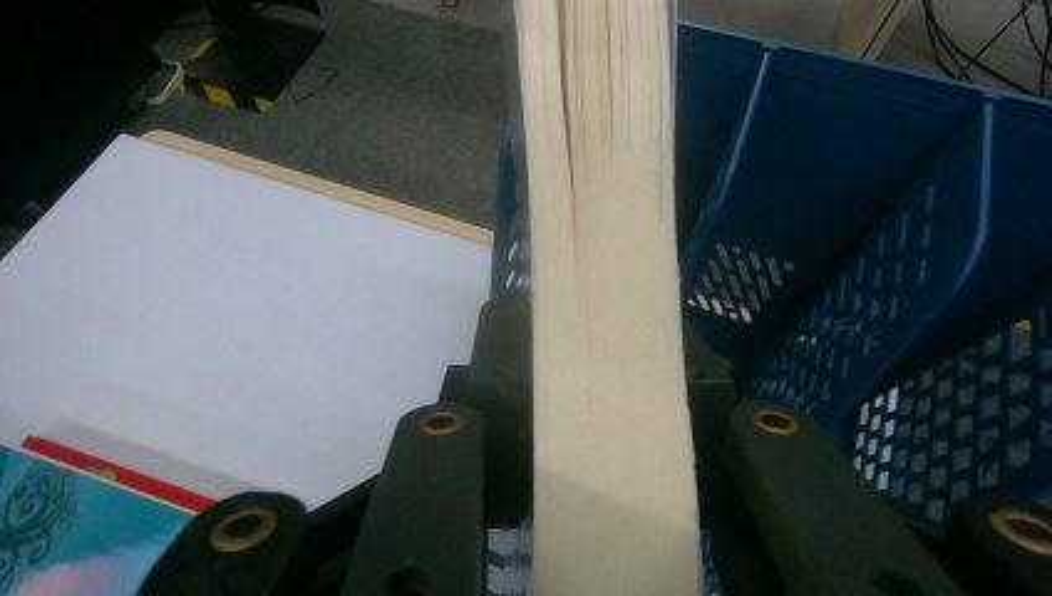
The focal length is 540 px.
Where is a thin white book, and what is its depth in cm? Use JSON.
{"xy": [616, 495], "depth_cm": 6.7}
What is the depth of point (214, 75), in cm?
154.0
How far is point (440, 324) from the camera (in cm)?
46.8
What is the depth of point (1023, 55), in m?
1.51
